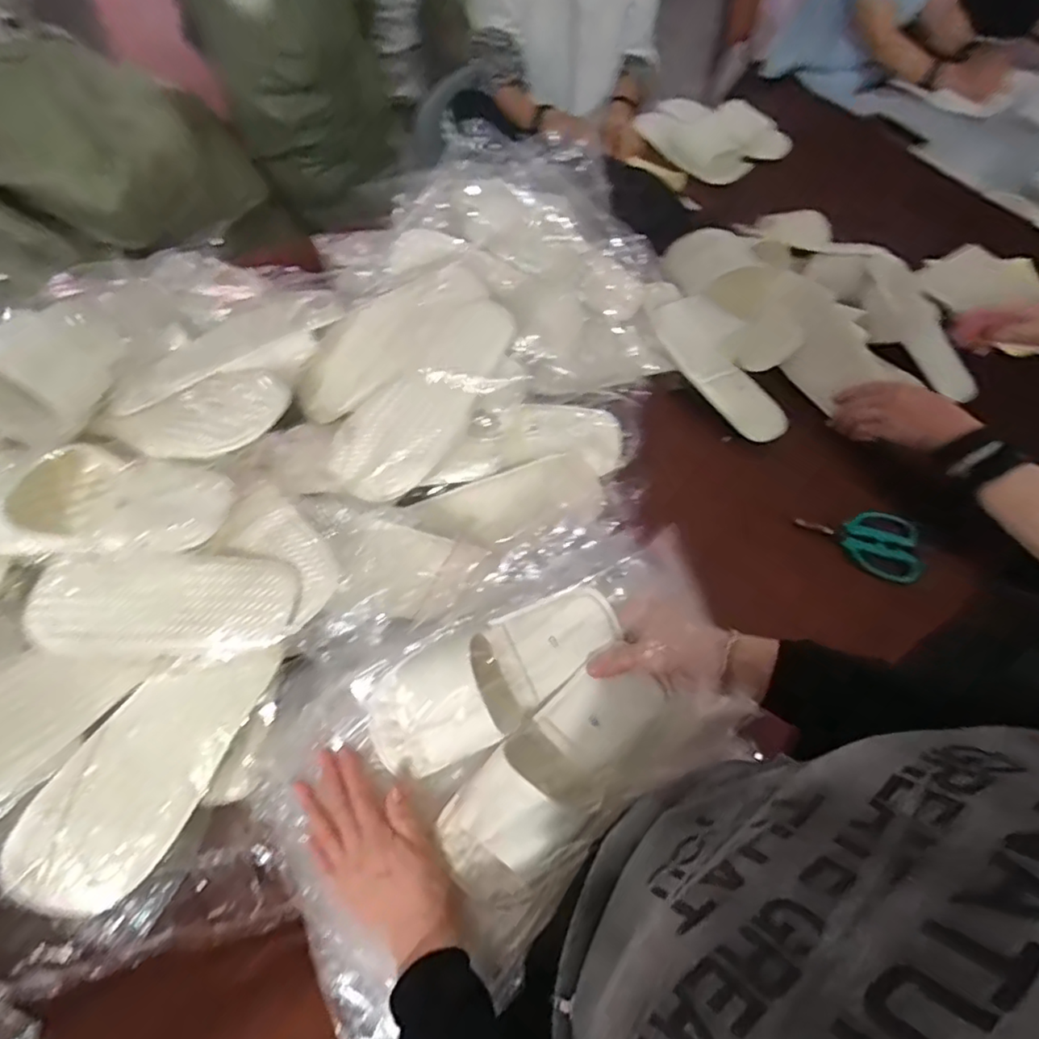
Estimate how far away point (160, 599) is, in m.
0.46
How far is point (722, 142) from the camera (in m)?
1.09
